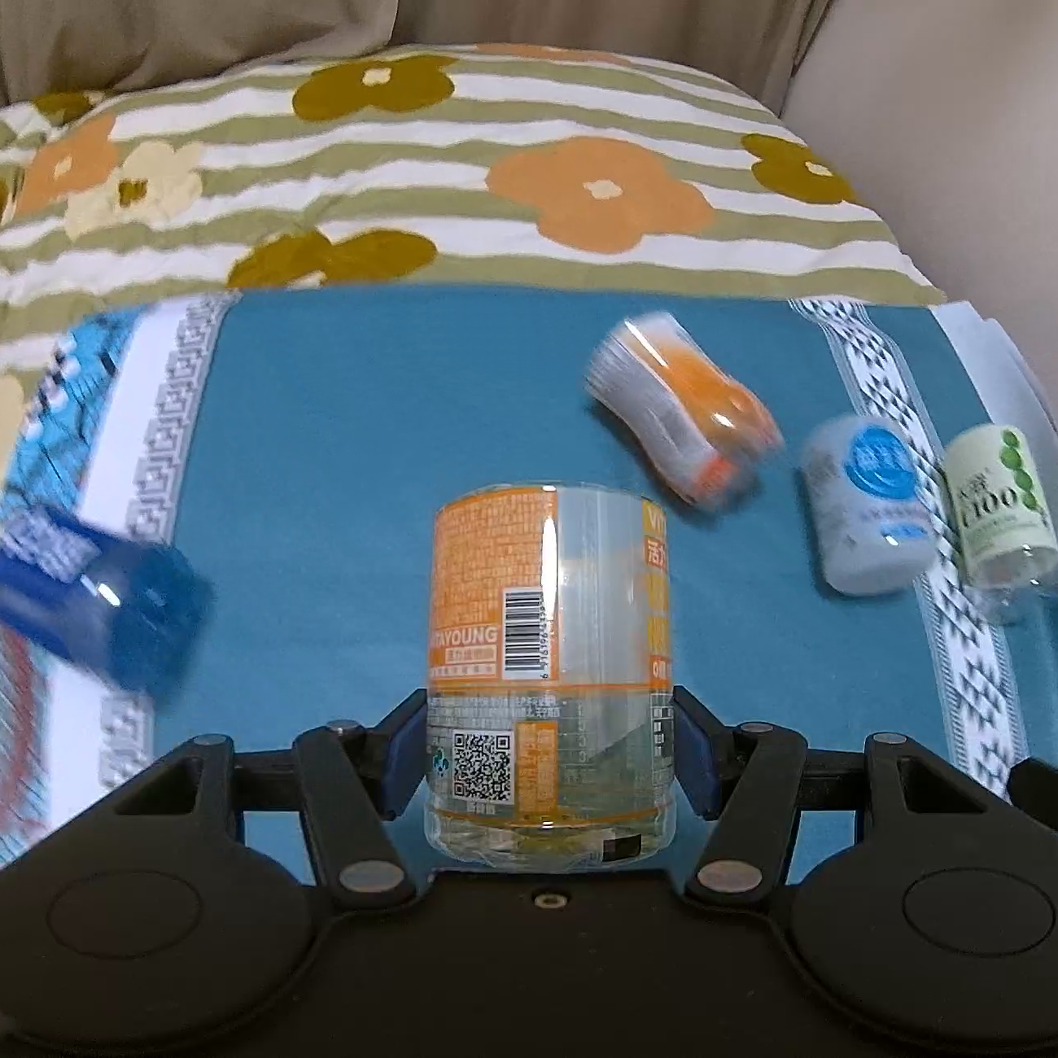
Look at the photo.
viewer distance to the blue cloth (cm) ... 29.2
length estimate for the orange VITAYOUNG label at 492,626 (cm) ... 3.9
viewer distance to the orange VITAYOUNG label at 492,626 (cm) ... 11.9
spatial distance the orange VITAYOUNG label at 492,626 to the blue cloth at 352,409 (cm) ... 21.6
